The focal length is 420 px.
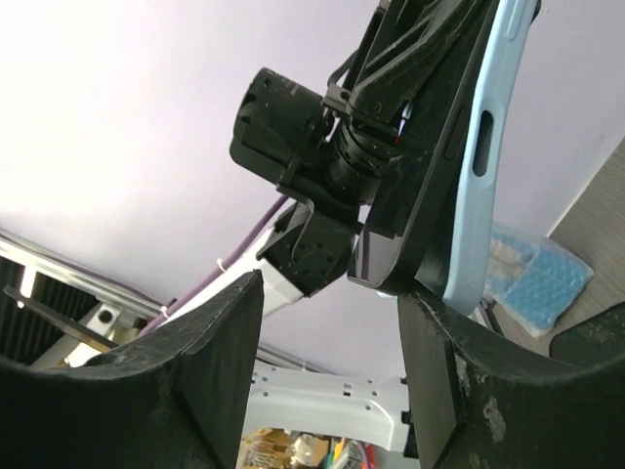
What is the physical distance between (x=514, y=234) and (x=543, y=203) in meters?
0.195

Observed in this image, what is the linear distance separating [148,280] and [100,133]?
10.75 inches

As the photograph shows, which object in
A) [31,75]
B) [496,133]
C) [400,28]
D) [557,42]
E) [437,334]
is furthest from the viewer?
[31,75]

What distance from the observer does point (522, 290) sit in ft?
1.632

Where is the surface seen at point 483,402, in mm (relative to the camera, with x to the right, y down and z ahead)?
(25, 25, 61)

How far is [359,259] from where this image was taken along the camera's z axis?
17.5cm

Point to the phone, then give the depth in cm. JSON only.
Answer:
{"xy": [419, 195], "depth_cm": 12.9}

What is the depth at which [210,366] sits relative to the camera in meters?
0.088

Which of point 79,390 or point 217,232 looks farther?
point 217,232

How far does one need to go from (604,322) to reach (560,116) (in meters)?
0.332

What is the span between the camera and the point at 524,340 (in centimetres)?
54.7

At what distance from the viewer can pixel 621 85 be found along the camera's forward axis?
578 mm

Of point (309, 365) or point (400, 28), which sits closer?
point (400, 28)

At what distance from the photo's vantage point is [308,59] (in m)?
0.615

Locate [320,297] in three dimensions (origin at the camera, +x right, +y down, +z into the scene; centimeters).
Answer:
(1.7, 11.4, 76.9)

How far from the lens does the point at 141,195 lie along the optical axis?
734 millimetres

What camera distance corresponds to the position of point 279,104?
0.976 feet

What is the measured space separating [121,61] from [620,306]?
0.726m
